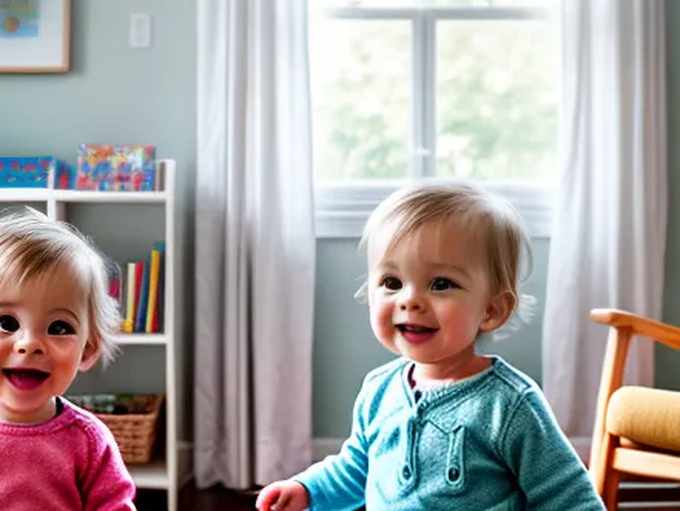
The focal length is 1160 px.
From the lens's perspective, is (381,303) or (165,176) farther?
(165,176)

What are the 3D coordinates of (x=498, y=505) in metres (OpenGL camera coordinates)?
(0.24, -0.38, -1.78)

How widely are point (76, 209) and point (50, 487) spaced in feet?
5.59

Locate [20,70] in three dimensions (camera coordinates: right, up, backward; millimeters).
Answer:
(-901, 523, -3221)

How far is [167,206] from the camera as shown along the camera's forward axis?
303cm

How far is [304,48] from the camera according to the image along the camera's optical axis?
321cm

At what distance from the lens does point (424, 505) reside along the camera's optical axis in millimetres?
1778

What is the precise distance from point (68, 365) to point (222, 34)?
1.69 m

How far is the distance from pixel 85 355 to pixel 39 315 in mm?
132

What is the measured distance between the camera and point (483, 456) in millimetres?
1783

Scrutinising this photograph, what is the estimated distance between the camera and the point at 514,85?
3.45m

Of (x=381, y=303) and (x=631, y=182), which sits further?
(x=631, y=182)

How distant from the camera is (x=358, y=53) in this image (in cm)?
343

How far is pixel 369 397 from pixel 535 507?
336 mm

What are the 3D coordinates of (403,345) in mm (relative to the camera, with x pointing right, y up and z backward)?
(94, -137, -1786)

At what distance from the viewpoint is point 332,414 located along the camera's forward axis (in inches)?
133

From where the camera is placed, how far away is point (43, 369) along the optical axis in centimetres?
166

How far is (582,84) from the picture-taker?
10.7ft

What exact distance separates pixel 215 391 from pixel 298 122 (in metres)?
0.78

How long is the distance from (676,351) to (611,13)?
38.1 inches

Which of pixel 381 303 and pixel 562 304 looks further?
pixel 562 304
